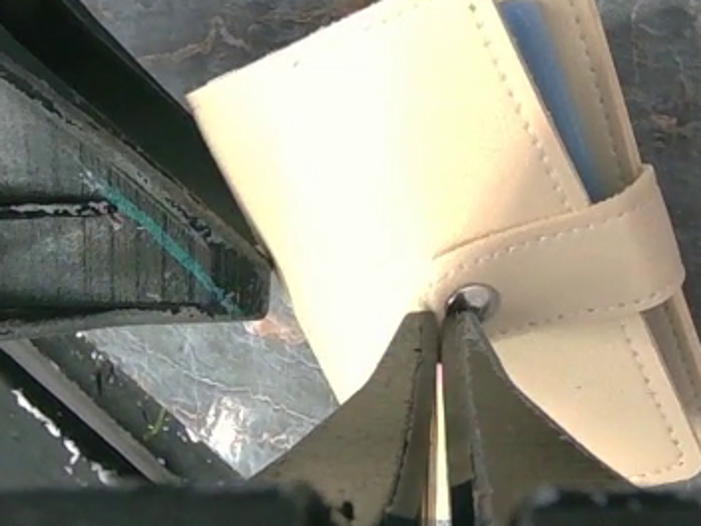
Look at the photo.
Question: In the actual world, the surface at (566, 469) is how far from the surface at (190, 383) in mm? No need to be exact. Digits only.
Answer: 196

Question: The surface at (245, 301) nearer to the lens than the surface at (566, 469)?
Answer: no

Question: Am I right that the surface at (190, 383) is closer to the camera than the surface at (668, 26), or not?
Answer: no

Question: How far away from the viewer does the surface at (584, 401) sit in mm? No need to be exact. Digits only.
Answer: 155

